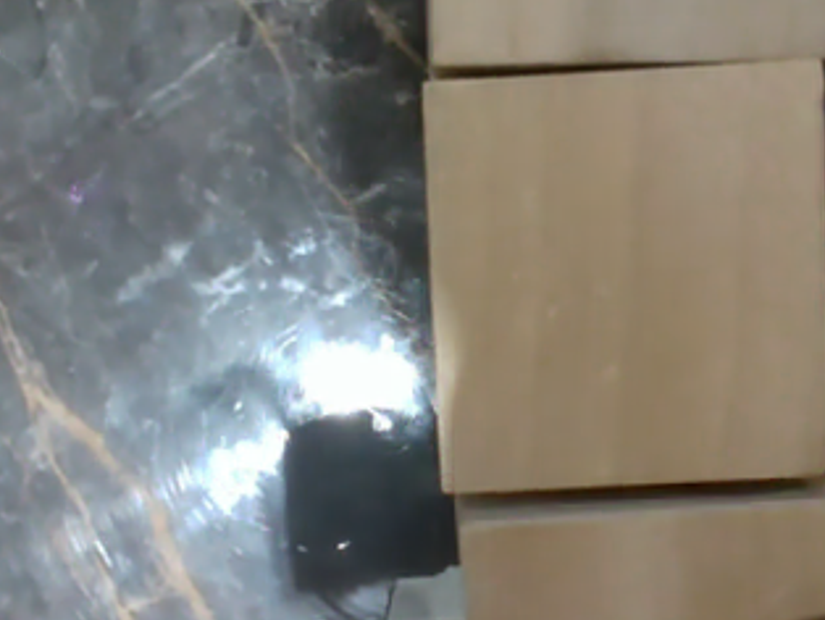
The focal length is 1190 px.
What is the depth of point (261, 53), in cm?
22.5
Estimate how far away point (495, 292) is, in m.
0.171
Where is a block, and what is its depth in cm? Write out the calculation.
Pixel: (626, 179)
Edge pixels: (622, 71), (641, 483)
Apparent size = √((641 - 622)² + (483 - 71)²) = 412 px
True size ≈ 6.0 cm
Distance = focal length · true size / apparent size = 1190 · 6.0 / 412 = 17.3 cm
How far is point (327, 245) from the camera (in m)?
0.228
